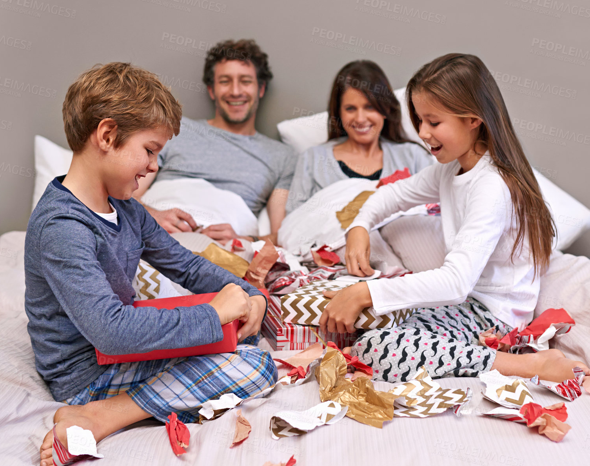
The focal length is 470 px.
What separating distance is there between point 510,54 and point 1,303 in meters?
1.89

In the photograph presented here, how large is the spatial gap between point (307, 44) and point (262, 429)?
1.68m

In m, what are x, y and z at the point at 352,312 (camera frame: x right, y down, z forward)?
(0.12, 0.16, 0.97)

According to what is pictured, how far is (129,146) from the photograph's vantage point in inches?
31.7

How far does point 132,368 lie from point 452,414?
0.55m

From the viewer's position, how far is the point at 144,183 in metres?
1.74

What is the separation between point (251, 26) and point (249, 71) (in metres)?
0.24

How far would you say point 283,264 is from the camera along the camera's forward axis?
1.29 meters

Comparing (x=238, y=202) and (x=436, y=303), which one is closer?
(x=436, y=303)

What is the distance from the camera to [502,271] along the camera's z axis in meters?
1.10

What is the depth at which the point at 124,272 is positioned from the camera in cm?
86

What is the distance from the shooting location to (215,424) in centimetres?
74

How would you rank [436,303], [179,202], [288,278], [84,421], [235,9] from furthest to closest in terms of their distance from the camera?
[235,9] → [179,202] → [288,278] → [436,303] → [84,421]

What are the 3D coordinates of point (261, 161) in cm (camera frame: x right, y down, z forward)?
(-14, -29, 190)

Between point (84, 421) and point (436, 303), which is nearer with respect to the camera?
point (84, 421)

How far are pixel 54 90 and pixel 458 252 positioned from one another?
1.73 metres

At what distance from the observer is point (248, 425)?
73 cm

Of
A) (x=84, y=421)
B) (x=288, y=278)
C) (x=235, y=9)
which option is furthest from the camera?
(x=235, y=9)

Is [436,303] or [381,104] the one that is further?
[381,104]

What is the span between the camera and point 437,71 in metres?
1.05

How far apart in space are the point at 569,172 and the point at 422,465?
5.07 ft

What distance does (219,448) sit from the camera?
2.28 feet

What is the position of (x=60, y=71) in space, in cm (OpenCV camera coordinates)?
(-95, -66, 192)
